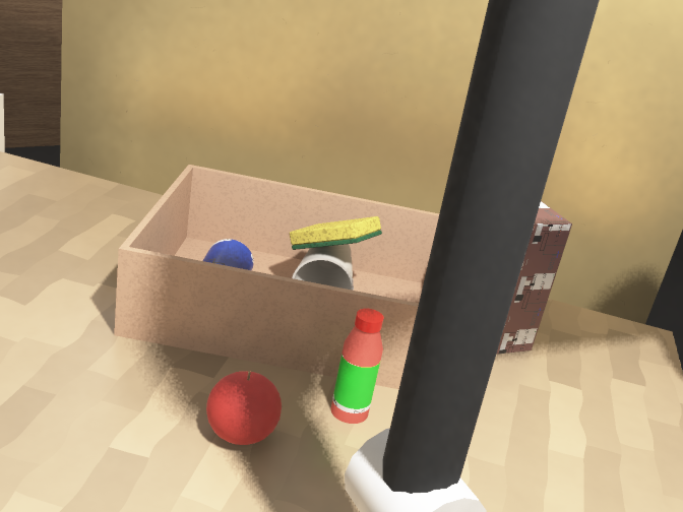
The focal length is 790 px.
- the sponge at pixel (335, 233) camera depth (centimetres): 104.3
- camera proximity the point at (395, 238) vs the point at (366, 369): point at (366, 369)
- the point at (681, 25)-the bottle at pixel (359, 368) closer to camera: bottle at pixel (359, 368)
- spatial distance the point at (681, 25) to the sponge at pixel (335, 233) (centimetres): 69.1
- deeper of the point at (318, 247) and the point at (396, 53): point at (396, 53)
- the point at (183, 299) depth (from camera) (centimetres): 95.1
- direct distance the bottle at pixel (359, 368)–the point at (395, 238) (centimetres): 37.7
